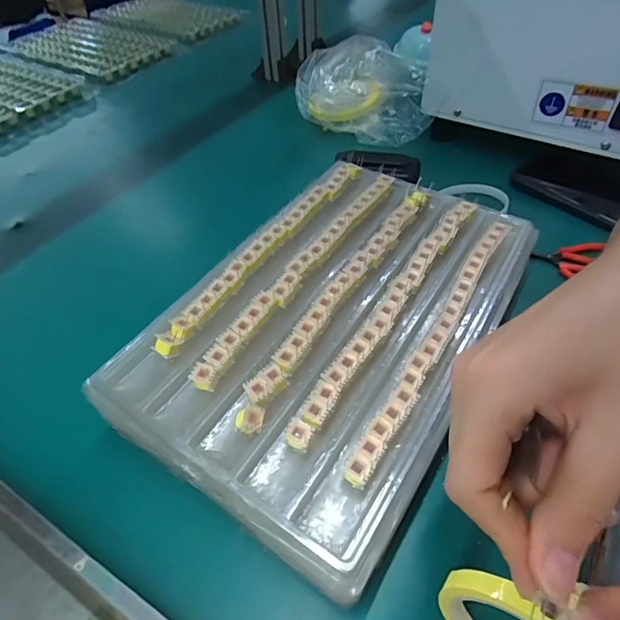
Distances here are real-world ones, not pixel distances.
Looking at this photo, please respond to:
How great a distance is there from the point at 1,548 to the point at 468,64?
2.335 feet

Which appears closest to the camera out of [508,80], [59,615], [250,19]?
[59,615]

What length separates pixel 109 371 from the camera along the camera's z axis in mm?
287

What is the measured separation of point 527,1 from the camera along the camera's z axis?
421 mm

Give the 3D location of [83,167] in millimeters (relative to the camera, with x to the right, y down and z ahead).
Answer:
(-332, -209, 627)

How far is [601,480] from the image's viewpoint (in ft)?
0.492

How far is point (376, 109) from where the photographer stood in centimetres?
59.6

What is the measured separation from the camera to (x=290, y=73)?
2.411 ft

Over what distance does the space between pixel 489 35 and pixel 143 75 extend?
62.1 centimetres

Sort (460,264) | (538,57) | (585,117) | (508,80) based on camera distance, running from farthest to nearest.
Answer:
(508,80) > (538,57) > (585,117) > (460,264)

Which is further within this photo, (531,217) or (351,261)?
(531,217)

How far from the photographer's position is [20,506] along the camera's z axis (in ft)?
0.912

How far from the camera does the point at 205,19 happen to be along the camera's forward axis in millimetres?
957

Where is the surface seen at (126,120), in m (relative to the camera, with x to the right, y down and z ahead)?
(-0.301, -0.312, 0.702)

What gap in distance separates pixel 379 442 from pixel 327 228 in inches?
7.71

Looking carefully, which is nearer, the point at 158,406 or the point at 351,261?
the point at 158,406

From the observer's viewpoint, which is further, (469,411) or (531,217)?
(531,217)

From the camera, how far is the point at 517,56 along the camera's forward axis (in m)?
0.539

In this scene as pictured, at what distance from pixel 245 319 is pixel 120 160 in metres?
0.483

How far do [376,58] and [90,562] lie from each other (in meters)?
0.577

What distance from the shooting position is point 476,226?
0.376 m

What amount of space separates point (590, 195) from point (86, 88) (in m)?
0.825

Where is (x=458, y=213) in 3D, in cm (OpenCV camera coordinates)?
(13.1, -8.5, 37.8)
